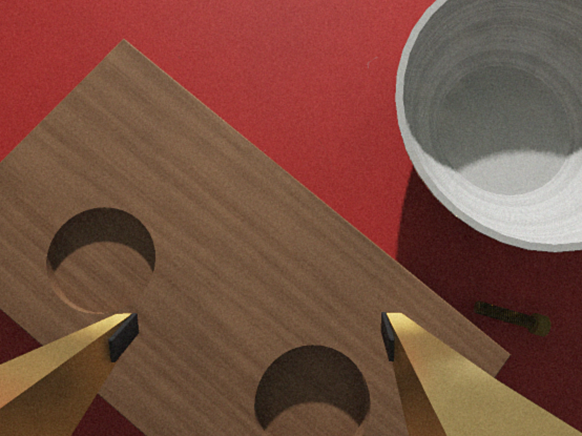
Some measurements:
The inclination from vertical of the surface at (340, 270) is 90°.
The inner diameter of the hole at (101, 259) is 42 mm.
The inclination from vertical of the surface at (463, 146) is 90°.
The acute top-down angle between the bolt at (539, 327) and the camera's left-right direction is 16°.
